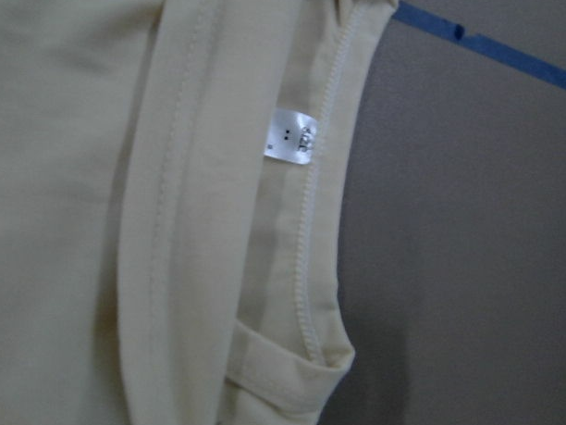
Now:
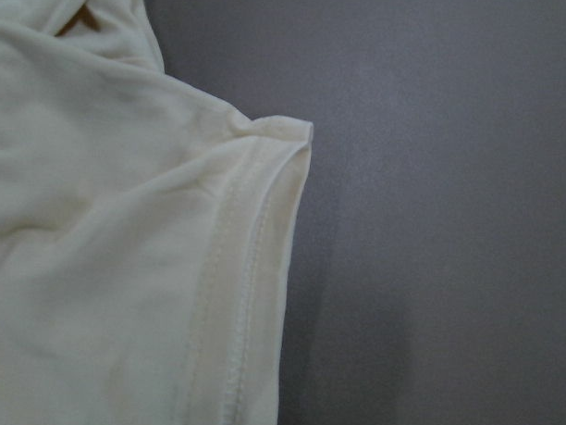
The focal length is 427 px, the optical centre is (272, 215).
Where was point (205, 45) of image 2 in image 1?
out of view
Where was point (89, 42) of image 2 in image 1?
out of view
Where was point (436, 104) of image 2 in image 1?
out of view
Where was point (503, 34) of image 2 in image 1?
out of view
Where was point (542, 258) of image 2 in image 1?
out of view
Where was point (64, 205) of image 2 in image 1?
out of view
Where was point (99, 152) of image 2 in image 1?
out of view
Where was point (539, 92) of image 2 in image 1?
out of view
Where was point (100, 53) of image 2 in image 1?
out of view
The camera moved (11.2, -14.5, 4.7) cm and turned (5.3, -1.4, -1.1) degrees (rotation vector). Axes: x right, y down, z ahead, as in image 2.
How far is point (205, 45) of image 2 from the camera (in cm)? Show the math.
Match in image 1: out of view, so can't triangulate
Depth ≈ 19.6 cm
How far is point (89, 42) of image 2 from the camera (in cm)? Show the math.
Match in image 1: out of view, so can't triangulate
Depth ≈ 18.3 cm
